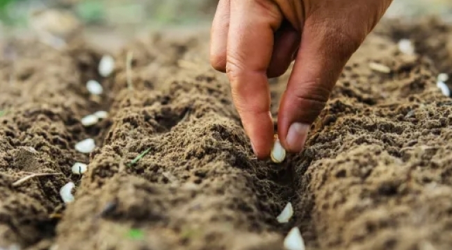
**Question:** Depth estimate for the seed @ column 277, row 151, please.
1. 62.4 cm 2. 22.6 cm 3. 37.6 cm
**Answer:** 3

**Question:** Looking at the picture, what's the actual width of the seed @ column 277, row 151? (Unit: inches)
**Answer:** 0.3 in.

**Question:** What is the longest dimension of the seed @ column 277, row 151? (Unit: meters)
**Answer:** 0.013 m.

